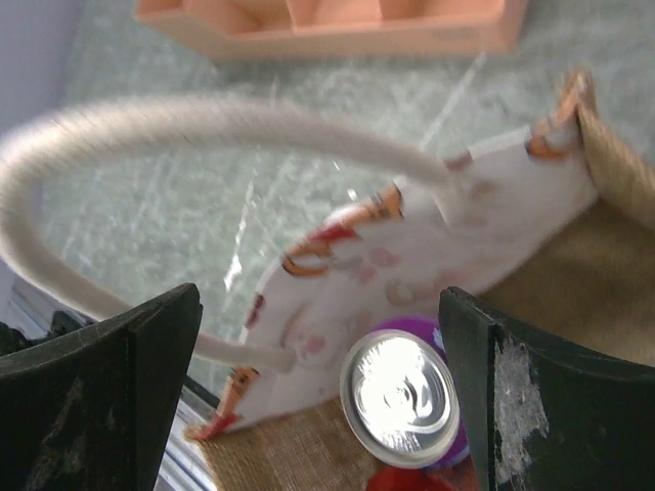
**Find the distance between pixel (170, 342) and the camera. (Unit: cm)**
12.1cm.

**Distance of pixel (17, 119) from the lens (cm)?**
65.3cm.

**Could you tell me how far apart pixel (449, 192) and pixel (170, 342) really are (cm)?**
9.9cm.

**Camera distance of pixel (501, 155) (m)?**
0.119m.

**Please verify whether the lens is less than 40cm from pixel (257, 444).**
Yes.

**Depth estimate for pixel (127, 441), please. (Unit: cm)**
9.5cm.

